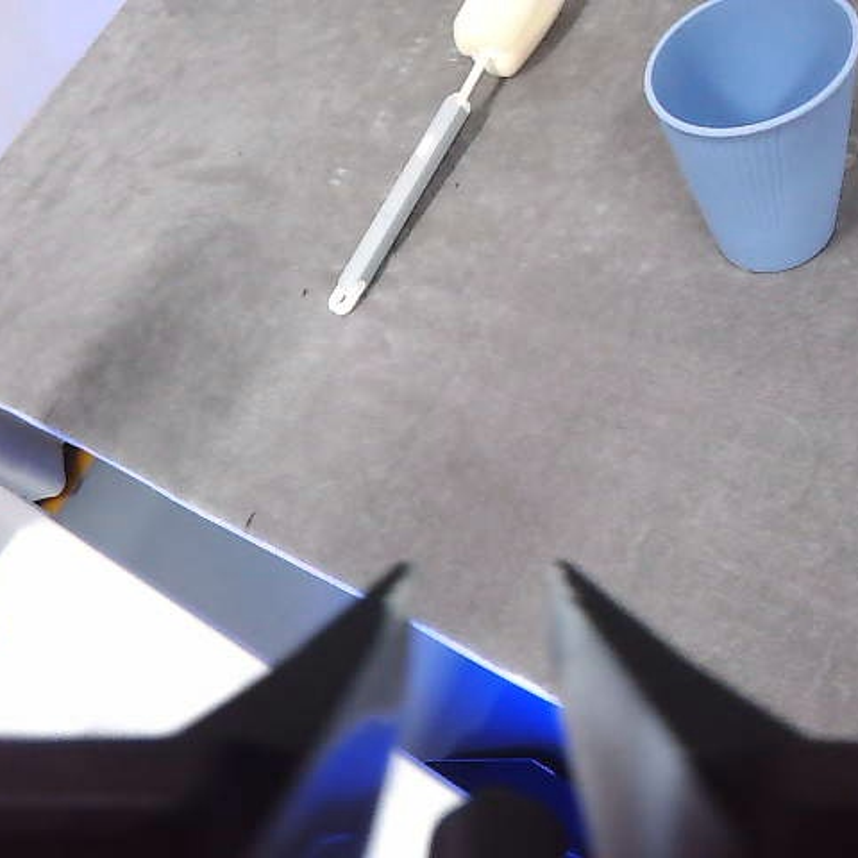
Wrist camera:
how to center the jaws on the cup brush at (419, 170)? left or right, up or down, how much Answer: Move 4.1cm to the left and 3.8cm up to align with the cup brush at (419, 170).
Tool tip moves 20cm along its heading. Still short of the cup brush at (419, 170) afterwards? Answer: yes
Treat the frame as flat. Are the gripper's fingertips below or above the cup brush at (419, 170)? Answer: In the frame, the gripper's fingertips are below the cup brush at (419, 170).
